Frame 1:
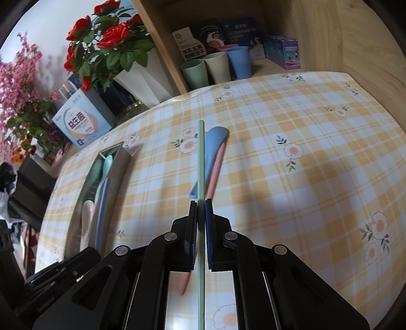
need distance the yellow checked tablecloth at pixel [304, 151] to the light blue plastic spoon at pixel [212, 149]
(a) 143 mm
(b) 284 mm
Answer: (a) 143 mm
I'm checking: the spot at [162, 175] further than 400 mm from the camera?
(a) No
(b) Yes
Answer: (a) No
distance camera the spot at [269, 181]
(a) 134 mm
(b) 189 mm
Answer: (b) 189 mm
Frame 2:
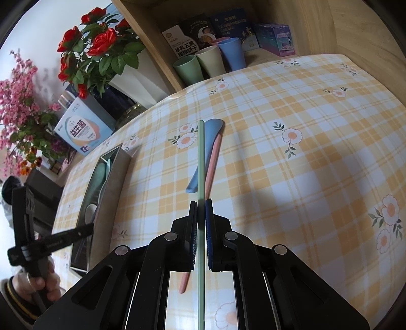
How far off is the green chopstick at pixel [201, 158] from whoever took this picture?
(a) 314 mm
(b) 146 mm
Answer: (b) 146 mm
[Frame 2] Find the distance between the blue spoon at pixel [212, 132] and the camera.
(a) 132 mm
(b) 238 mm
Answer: (b) 238 mm
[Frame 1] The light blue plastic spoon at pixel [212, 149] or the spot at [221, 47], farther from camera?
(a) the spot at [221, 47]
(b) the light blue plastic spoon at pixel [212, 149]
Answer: (a) the spot at [221, 47]
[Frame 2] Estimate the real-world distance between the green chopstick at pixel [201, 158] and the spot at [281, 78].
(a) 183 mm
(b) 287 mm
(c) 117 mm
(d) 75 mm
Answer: (b) 287 mm
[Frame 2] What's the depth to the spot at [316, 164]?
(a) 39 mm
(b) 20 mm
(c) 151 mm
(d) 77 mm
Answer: (c) 151 mm
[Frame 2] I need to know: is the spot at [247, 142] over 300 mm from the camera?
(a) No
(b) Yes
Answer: (a) No
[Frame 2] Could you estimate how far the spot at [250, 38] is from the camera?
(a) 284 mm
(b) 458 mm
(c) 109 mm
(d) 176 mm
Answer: (b) 458 mm
